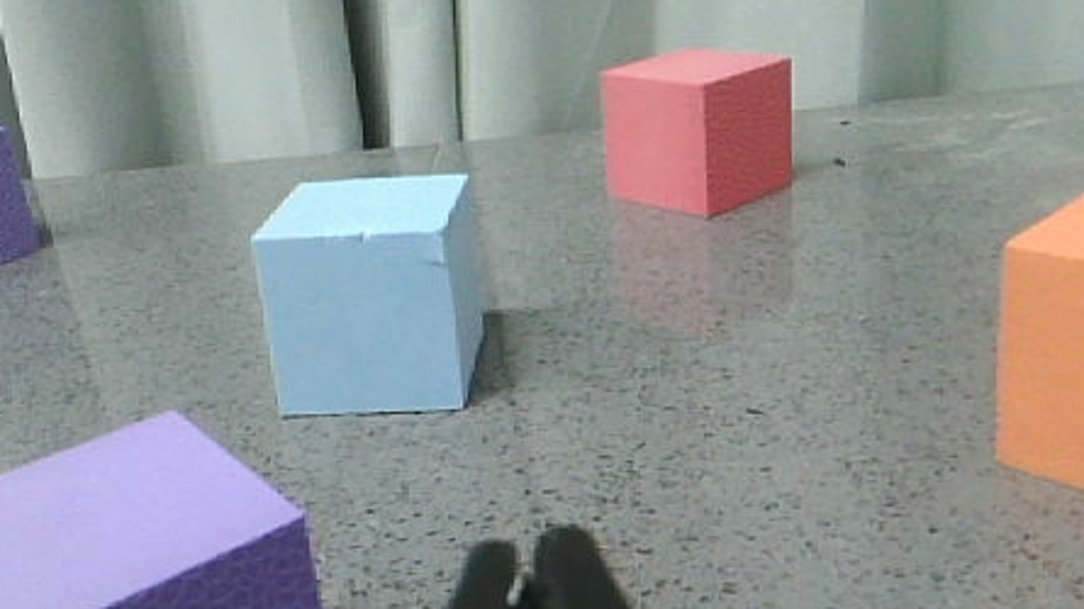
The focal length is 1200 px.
Which has fewer pixel columns between it and the image's left edge: the purple cube at 108,607 or the red textured cube at 700,120? Answer: the purple cube
Camera's view: is rightward or leftward the way to push the purple cube at 108,607 so it ends up touching the red textured cube at 700,120? Answer: rightward
After rotating the image 180 degrees, would the red textured cube at 700,120 be shown lower than the purple cube at 108,607? Answer: yes
